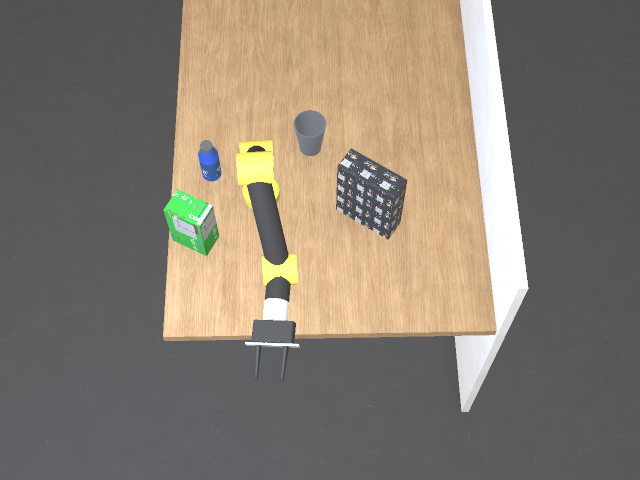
> Looking at this photo, what's the depth of the point at (x=283, y=252) in m? Round it. Return JSON.
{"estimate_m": 2.0}
> Q: distance between the cup at (x=310, y=131) and the point at (x=286, y=313) in m? Round it. Return JSON.
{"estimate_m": 0.6}
> How far does the bottle at (x=209, y=161) sit from the box at (x=370, y=193) in m? Round it. Return JSON.
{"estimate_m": 0.4}
